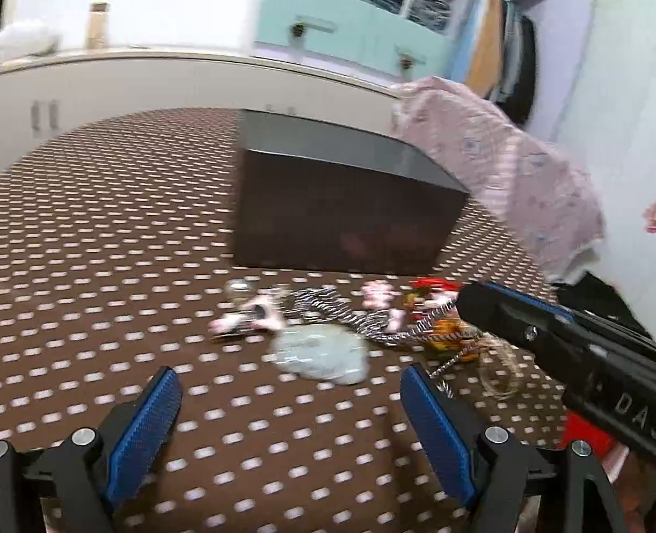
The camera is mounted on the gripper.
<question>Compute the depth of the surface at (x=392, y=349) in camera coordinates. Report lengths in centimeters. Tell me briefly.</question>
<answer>The z-distance from the camera to the surface at (x=392, y=349) is 16.4 centimeters.</answer>
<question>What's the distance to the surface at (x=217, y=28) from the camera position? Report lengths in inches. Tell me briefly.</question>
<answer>The range from the camera to the surface at (x=217, y=28) is 40.6 inches.</answer>
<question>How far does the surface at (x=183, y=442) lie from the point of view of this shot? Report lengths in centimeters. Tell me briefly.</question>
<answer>The surface at (x=183, y=442) lies at roughly 9.5 centimeters from the camera.</answer>
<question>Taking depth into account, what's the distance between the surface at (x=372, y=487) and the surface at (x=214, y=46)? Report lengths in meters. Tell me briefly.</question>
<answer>The surface at (x=372, y=487) and the surface at (x=214, y=46) sit about 1.464 meters from each other.</answer>
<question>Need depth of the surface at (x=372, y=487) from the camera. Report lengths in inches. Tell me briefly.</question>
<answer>The camera sees the surface at (x=372, y=487) at a depth of 4.1 inches.</answer>
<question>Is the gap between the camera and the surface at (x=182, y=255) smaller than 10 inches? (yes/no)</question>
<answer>yes</answer>
